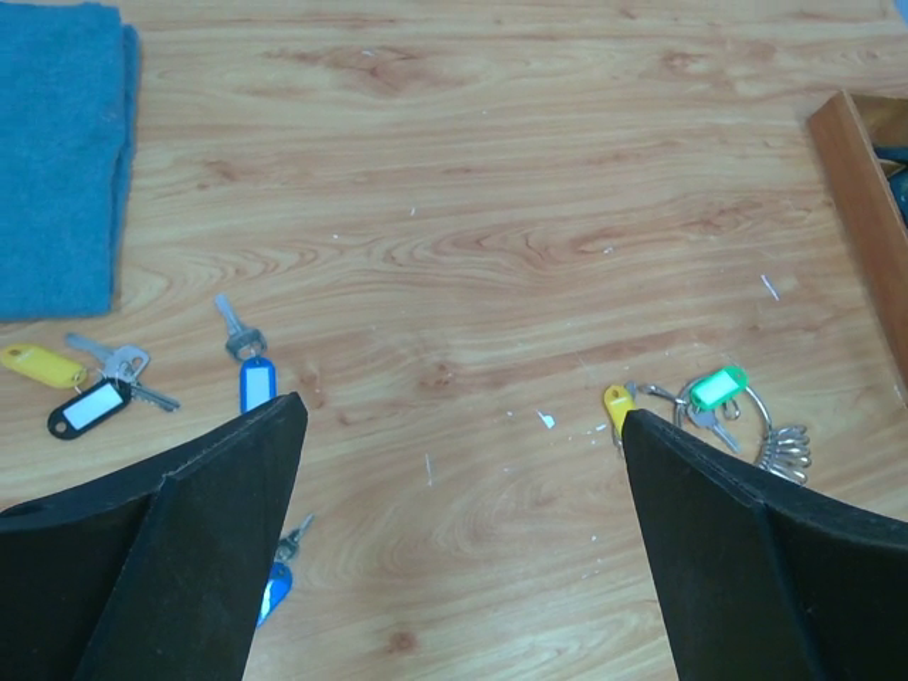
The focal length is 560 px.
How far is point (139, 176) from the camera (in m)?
0.40
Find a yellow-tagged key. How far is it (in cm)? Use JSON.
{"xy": [36, 362], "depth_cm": 33.6}
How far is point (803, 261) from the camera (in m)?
0.51
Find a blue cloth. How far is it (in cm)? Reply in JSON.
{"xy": [67, 57], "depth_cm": 38.3}
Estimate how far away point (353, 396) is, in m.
0.38
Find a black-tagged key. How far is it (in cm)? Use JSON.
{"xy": [108, 396], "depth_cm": 34.0}
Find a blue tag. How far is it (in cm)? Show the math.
Position in the image: (257, 372)
Opposite edges: (240, 385), (275, 385)
Apparent span = 275 - 240 = 35 px
Physical span ~ 2.3 cm
Distance from the camera = focal length * physical span / apparent span = 560 * 2.3 / 35 = 36.8 cm
